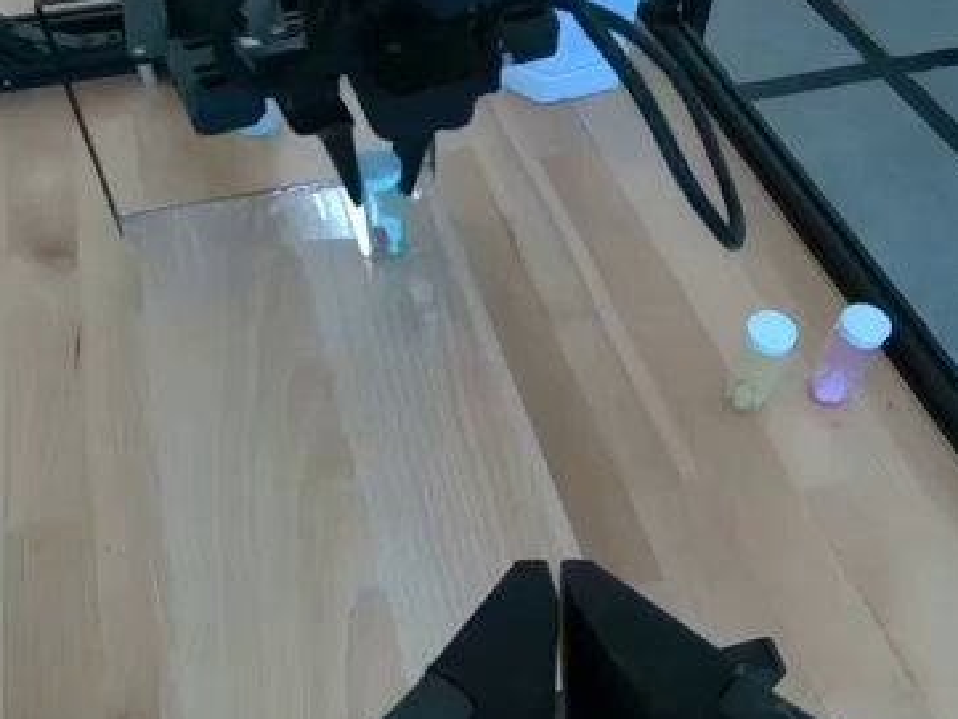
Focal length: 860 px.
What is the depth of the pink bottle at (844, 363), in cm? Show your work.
Actual size ~ 6.4 cm
Opposite edges: (824, 404), (874, 305)
Apparent size = sqrt((874 - 824)**2 + (404 - 305)**2) = 111 px
Depth = focal length * actual size / apparent size = 860 * 6.4 / 111 = 49.6 cm
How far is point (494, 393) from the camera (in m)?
0.458
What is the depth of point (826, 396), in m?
0.506
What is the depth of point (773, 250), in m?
0.586
